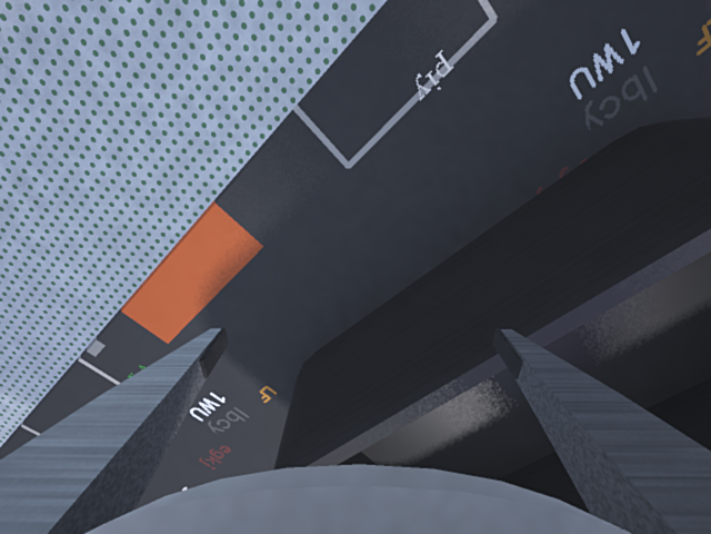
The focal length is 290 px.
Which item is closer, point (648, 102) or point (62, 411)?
point (648, 102)

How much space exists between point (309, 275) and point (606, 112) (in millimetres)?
172

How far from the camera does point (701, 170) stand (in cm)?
9.9

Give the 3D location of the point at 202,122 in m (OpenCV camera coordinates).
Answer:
(-0.448, -0.422, 0.858)

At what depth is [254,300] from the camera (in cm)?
18.0

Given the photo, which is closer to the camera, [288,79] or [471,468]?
[471,468]

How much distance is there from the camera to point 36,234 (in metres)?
0.982

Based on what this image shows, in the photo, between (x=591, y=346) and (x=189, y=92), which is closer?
(x=591, y=346)

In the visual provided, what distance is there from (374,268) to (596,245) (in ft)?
0.331

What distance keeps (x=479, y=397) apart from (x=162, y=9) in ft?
3.634

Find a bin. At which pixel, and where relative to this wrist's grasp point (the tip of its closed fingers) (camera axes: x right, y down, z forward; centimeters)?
[542, 297], offset (6.5, -1.1, 1.0)

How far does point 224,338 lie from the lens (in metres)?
0.092

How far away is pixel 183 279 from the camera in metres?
0.174

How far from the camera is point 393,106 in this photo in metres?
0.141

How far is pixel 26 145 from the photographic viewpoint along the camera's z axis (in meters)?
0.878

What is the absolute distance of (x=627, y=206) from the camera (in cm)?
10.9

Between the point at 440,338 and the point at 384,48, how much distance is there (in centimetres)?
13.1

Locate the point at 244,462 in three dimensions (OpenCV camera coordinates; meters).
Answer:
(-0.089, 0.157, 0.235)
